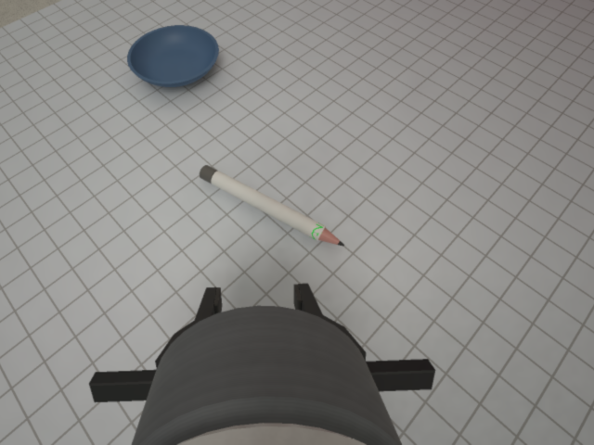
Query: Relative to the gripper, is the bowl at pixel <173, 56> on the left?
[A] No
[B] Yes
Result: B
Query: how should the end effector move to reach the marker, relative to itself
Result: Right: 1.0 centimeters, then up: 1.9 centimeters, then forward: 8.3 centimeters.
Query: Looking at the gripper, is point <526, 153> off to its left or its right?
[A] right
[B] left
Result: A
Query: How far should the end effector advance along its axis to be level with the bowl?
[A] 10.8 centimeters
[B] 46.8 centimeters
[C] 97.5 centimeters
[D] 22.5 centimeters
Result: D
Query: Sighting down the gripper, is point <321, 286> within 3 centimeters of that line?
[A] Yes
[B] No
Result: B
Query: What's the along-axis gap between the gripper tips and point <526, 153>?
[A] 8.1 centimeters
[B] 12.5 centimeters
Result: B
